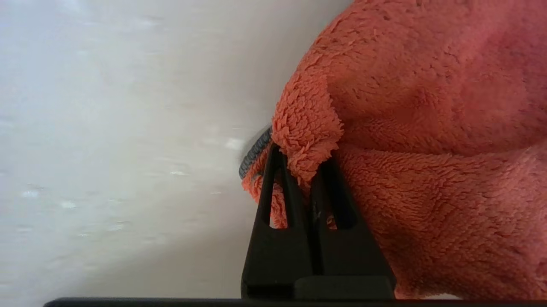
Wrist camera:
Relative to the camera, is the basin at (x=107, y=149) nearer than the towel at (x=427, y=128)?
Nope
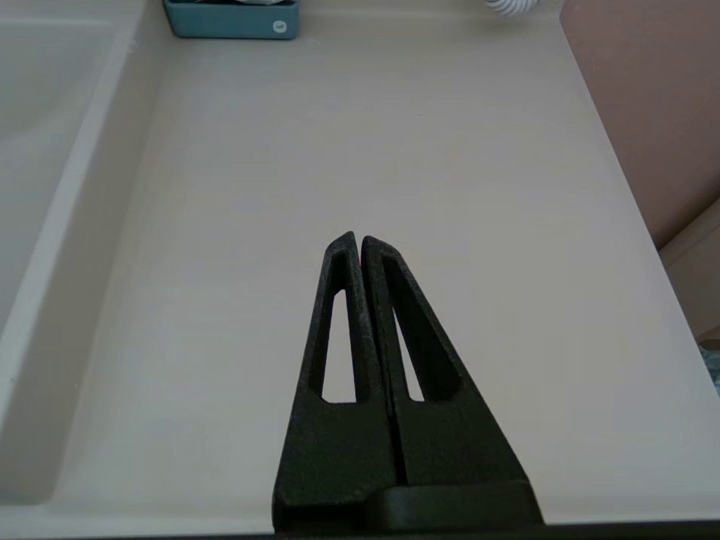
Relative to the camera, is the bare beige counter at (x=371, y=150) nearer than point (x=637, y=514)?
Nope
